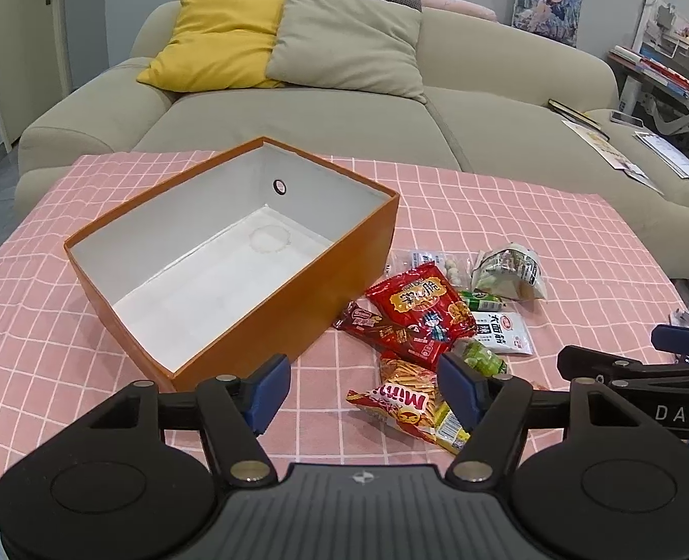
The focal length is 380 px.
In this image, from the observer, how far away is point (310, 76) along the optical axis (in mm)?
898

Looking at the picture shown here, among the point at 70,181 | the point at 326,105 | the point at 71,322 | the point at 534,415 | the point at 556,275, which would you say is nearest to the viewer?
the point at 534,415

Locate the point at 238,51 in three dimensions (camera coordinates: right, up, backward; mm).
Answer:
(-297, 616, -869)

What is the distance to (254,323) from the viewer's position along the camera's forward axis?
274 mm

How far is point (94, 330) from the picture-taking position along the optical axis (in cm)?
36.4

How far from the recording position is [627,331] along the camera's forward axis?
429 mm

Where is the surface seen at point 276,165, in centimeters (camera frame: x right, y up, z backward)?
(-9.2, 15.2, -48.7)

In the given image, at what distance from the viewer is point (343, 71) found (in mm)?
898

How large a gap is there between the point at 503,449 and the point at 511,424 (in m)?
0.011

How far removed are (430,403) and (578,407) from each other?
234 millimetres

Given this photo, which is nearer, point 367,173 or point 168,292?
point 168,292

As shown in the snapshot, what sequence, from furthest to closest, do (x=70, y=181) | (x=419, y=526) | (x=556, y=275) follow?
1. (x=70, y=181)
2. (x=556, y=275)
3. (x=419, y=526)

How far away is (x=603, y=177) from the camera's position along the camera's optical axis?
797mm

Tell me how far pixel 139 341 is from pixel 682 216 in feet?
4.472

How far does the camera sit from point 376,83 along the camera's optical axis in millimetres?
925

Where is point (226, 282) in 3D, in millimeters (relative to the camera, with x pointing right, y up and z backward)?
(-140, -4, -436)

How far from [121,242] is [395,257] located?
33.7 centimetres

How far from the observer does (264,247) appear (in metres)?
0.486

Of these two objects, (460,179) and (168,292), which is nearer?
(168,292)

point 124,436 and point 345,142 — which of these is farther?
point 345,142

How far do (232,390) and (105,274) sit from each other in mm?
353

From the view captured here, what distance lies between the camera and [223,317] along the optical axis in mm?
400

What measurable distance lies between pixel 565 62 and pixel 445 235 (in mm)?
1231
